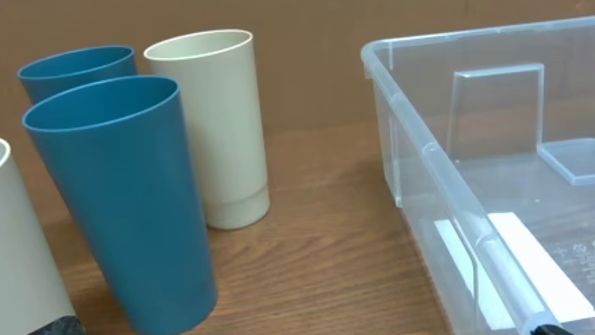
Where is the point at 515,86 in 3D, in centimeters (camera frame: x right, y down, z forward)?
(21.4, -7.9, 43.5)

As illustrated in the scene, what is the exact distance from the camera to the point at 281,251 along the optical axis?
15.35 inches

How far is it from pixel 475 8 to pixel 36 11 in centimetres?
53.3

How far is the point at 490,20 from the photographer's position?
564 mm

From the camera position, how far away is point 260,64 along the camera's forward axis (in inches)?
23.01

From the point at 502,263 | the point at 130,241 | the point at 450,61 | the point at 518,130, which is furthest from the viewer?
the point at 518,130

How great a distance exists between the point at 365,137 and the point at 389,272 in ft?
0.831

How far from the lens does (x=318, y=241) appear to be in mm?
395

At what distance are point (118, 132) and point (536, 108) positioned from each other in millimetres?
395

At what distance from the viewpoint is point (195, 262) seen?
0.309m

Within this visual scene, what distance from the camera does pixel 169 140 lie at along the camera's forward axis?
0.861 ft

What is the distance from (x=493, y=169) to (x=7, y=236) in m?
0.417

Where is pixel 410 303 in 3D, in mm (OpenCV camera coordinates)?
(81, 98, 318)

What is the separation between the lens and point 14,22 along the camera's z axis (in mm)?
554

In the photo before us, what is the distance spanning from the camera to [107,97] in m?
0.309

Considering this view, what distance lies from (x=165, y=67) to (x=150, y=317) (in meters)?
0.184

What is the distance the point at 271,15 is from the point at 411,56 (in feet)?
0.684

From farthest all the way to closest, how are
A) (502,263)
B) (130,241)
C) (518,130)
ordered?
(518,130) → (130,241) → (502,263)

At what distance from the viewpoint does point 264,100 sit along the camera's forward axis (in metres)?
0.608

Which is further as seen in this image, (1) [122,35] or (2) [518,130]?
(1) [122,35]

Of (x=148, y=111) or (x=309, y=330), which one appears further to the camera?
(x=309, y=330)

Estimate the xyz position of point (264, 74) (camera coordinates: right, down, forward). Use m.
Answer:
(-0.042, -0.121, 0.591)

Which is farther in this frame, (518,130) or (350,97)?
(350,97)
